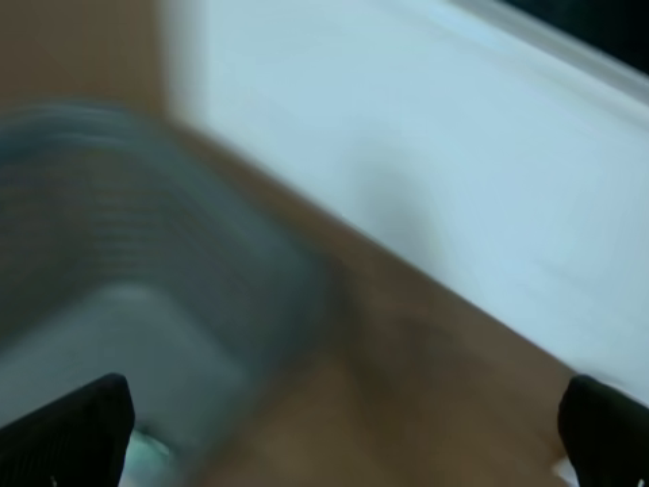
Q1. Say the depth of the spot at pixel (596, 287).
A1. 21.0 in

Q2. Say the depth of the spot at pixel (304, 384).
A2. 22.2 in

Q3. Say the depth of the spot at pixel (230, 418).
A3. 20.4 in

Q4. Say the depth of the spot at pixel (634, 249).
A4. 18.8 in

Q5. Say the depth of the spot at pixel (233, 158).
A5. 29.1 in

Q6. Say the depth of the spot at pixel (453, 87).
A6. 18.4 in

